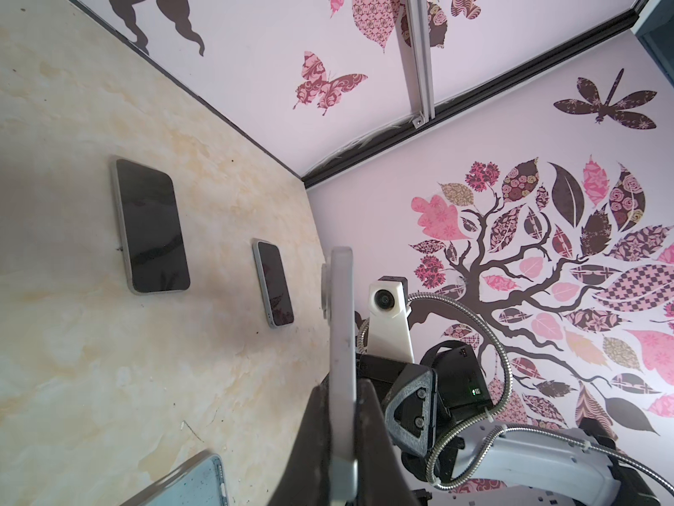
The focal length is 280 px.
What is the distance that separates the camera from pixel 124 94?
0.355 meters

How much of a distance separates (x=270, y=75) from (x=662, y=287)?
951 millimetres

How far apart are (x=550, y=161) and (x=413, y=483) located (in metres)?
0.756

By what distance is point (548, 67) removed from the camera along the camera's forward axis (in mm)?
734

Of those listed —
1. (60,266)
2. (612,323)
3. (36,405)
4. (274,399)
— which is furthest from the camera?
(612,323)

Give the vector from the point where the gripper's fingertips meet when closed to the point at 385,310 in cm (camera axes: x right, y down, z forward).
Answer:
(5.0, 0.8, 19.7)

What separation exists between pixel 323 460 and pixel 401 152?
88.5 centimetres

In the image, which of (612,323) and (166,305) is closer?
(166,305)

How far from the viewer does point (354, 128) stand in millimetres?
816

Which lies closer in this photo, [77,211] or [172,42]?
[77,211]

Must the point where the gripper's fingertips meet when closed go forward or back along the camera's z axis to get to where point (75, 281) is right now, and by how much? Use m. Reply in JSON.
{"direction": "forward", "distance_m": 0.151}

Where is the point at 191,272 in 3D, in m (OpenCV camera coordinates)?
(-0.187, 0.023, 0.365)

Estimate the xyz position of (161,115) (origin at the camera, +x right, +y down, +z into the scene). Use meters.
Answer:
(-0.255, -0.187, 0.406)

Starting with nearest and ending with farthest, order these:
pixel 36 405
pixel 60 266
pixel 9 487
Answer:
1. pixel 9 487
2. pixel 36 405
3. pixel 60 266

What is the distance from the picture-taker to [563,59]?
2.378 ft

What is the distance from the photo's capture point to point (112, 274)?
10.91 inches

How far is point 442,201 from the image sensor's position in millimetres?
803

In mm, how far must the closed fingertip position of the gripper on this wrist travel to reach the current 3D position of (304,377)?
468

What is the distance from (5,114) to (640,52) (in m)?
1.188

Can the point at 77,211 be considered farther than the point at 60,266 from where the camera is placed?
Yes

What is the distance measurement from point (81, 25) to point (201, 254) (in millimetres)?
290

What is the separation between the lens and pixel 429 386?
0.255 metres

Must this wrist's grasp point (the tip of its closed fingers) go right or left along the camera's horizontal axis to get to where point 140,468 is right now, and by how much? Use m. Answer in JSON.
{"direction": "left", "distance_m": 0.168}

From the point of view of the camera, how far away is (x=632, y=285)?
0.636m

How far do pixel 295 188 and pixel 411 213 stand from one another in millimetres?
346

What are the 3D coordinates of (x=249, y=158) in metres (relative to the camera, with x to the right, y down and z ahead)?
(-0.190, -0.193, 0.609)

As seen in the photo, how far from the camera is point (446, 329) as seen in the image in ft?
2.510
